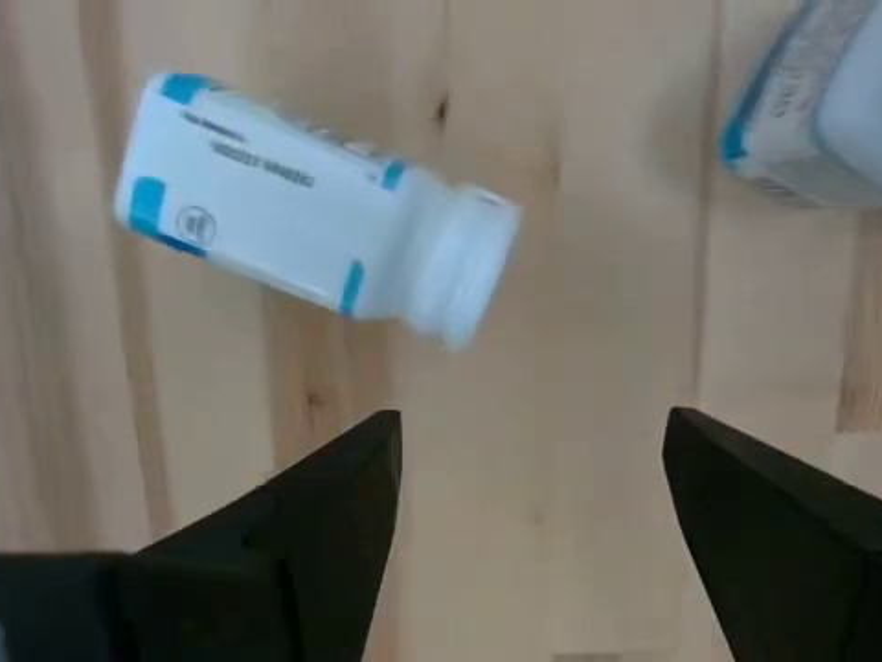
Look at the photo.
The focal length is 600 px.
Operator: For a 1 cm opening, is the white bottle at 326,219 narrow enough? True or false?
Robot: False.
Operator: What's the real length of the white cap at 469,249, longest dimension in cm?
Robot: Looks like 3.6 cm.
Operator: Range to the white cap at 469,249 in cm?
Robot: It's about 13.6 cm away.
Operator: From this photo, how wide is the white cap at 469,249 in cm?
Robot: About 1.7 cm.
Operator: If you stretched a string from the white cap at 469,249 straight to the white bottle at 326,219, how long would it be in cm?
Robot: Best guess: 3.2 cm.
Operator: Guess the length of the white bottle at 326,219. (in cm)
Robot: 8.2 cm end to end.
